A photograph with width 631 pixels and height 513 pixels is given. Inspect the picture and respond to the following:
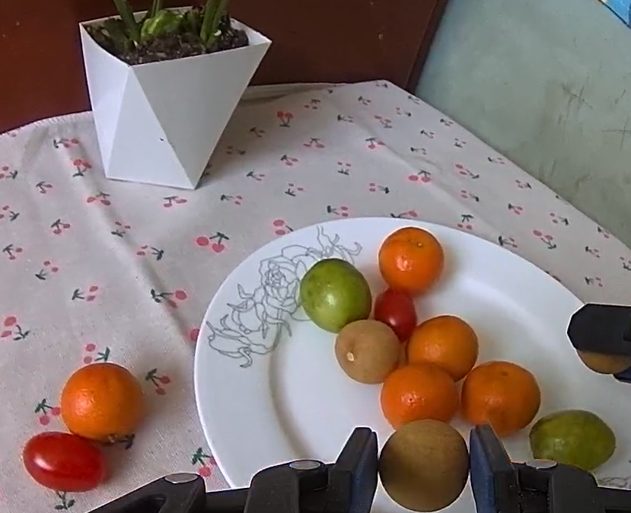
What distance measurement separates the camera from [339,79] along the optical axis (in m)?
0.469

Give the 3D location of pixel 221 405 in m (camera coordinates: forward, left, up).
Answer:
(0.206, 0.036, -0.054)

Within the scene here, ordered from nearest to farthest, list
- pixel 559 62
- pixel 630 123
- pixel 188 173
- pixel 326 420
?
pixel 326 420 < pixel 188 173 < pixel 630 123 < pixel 559 62

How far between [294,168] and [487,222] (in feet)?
0.420

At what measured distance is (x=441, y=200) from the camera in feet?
1.184

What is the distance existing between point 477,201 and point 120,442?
267 mm

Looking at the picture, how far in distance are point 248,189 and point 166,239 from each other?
2.75 inches

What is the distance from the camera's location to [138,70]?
25.6 cm

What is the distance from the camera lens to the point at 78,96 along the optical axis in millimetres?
344

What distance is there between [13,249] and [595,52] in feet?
1.354

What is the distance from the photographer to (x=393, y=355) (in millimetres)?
224

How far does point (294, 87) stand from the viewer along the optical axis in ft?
1.447

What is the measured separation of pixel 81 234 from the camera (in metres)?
0.283

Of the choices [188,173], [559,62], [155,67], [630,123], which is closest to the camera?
[155,67]

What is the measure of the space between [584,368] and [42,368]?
251mm

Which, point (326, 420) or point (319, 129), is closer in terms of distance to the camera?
point (326, 420)

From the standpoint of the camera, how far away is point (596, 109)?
15.46 inches

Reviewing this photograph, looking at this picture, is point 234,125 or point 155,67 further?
point 234,125

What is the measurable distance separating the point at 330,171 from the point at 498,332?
0.515ft

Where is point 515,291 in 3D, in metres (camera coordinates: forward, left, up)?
(0.288, -0.105, -0.018)

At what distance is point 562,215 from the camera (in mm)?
371

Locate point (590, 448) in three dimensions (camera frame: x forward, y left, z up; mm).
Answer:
(198, -108, -77)

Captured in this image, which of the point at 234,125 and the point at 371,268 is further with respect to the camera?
the point at 234,125
